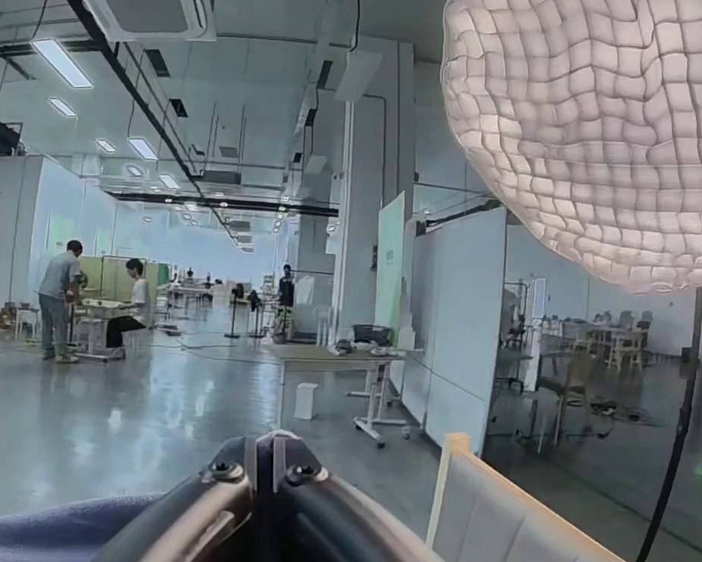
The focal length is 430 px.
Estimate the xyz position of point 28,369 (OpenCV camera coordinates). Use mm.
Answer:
(-3481, 1043, 3720)

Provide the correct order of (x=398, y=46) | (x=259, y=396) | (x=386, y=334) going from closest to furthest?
(x=386, y=334), (x=259, y=396), (x=398, y=46)

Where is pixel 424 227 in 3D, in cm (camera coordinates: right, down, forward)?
(78.4, -55.0, 448.0)

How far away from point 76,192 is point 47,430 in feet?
18.174

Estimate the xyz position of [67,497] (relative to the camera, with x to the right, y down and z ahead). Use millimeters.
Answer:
(-1439, 1192, 1743)

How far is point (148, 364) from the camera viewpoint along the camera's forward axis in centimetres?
507.6

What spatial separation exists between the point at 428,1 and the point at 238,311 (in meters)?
5.687

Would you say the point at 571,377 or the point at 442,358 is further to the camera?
the point at 571,377

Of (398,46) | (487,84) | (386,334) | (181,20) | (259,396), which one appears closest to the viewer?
(487,84)

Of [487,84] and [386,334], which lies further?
[386,334]

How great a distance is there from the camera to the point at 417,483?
2625 mm

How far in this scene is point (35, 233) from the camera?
5631 millimetres

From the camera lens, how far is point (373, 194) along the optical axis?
6.267 meters

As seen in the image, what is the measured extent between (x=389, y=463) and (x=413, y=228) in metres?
2.142

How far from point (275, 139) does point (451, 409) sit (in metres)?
6.473

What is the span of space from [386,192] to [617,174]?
567.9 cm

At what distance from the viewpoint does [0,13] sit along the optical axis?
402.6 centimetres

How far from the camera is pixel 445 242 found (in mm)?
3575

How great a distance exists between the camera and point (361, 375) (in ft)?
19.136

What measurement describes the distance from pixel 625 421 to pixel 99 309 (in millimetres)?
6532

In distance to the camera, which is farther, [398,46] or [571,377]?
[398,46]

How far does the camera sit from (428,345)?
3.760 m

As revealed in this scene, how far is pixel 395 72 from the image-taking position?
631.0 cm
